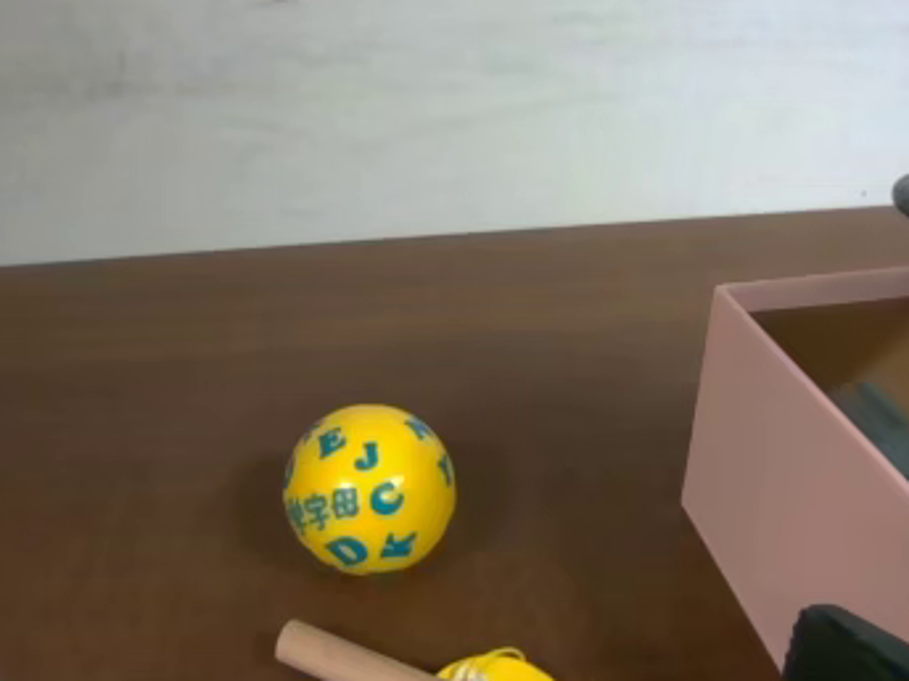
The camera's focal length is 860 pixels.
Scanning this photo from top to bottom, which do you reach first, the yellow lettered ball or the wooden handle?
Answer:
The yellow lettered ball.
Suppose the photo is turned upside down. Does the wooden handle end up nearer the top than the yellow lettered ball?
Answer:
Yes.
